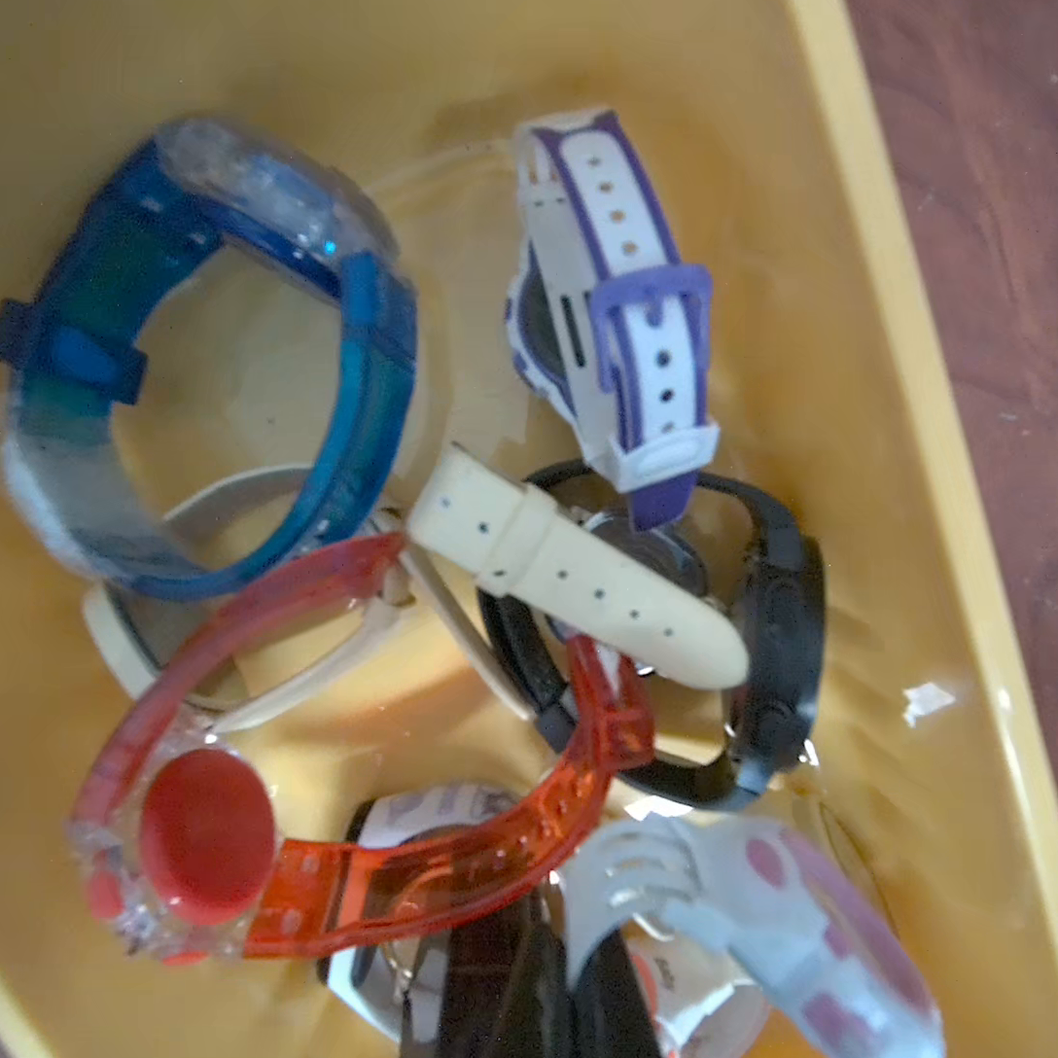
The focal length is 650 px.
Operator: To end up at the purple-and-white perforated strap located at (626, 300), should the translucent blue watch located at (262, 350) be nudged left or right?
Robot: Right.
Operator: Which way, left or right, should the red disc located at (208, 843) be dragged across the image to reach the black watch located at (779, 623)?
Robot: Right.
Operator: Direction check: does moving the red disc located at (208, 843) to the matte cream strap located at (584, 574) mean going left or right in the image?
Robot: Right.
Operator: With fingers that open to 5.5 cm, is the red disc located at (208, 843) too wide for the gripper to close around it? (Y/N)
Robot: N.
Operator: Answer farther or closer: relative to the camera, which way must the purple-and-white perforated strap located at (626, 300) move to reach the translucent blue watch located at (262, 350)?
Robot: Farther.
